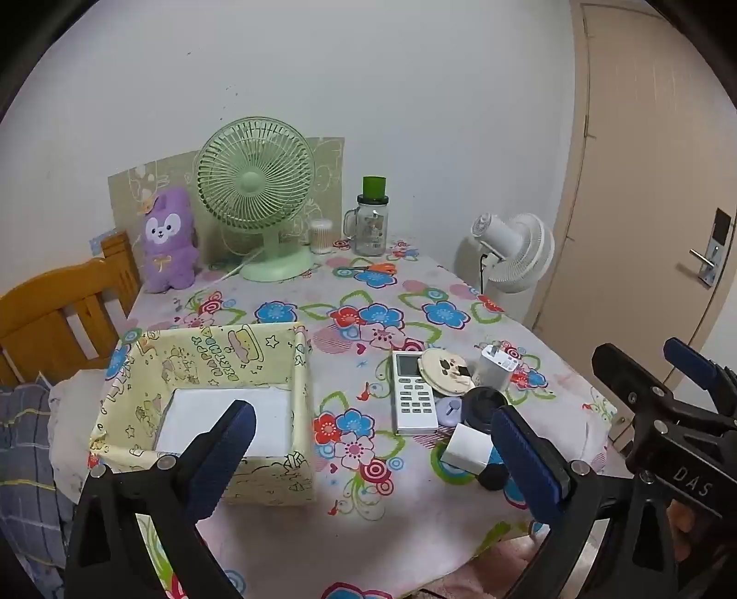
Prompt: To reach the yellow patterned storage box at pixel x=258, y=369, does the round cream disc need to go left or right, judging by the image? Format: JSON
Response: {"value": "left"}

Prompt: If the green lid stays put, which way does the white charger plug go to reach it, right or left? Format: JSON
Response: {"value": "left"}

Prompt: In the wrist camera's frame, what's the left/right, up/down and forward/back translation from the green desk fan at pixel x=256, y=194 to the round cream disc at pixel x=447, y=371? [centimetres] Use signs: + is right and down and forward. Format: JSON
Response: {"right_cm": 28.2, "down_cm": 27.0, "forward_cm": -6.3}

Prompt: In camera depth, does carrying the white remote to the white floor fan at pixel x=516, y=254 take it farther from the lens or closer to the lens? Format: JSON
Response: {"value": "farther"}

